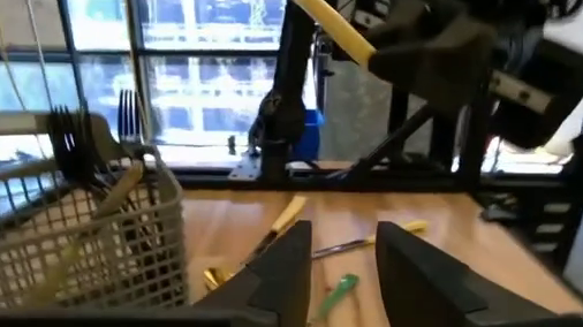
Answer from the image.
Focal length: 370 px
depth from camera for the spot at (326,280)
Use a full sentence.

Judging by eye, the spot at (326,280) is 43.7 cm from the camera.

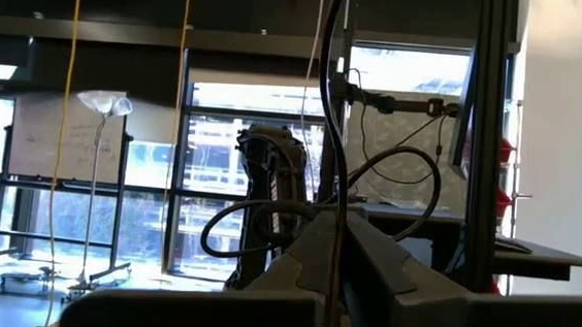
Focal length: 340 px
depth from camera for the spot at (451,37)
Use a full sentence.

Judging by eye, the spot at (451,37) is 330.0 cm from the camera.

